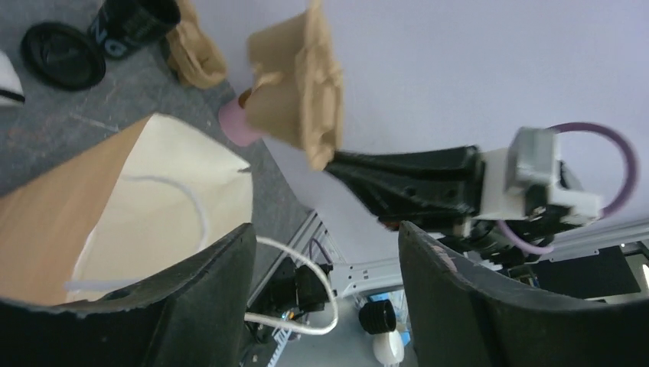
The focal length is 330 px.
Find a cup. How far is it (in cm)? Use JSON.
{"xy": [134, 22], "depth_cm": 48.1}
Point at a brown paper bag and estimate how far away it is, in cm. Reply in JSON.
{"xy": [294, 105], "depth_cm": 18.2}
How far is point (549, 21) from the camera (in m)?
0.616
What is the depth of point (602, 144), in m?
0.675
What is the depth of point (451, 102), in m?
0.727
